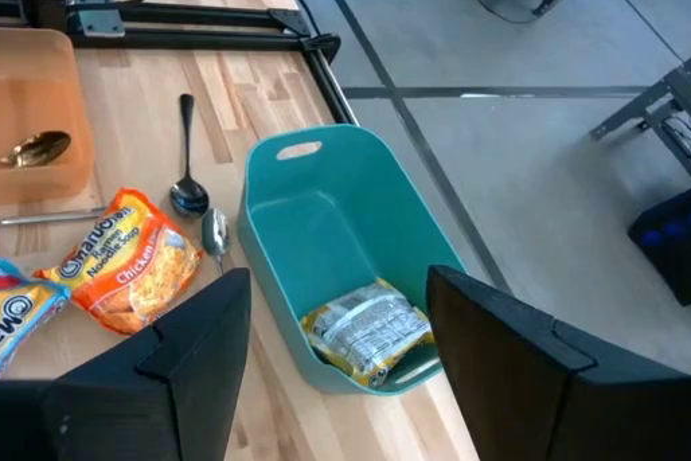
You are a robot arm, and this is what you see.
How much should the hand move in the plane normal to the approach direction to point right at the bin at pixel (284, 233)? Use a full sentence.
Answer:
To center the bin at pixel (284, 233) on the tool axis, the gripper moves 39mm to the left and 155mm down.
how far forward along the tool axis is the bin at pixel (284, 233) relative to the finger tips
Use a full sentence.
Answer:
Measured along the approach axis, the fingertips are short of the bin at pixel (284, 233) by 404mm.
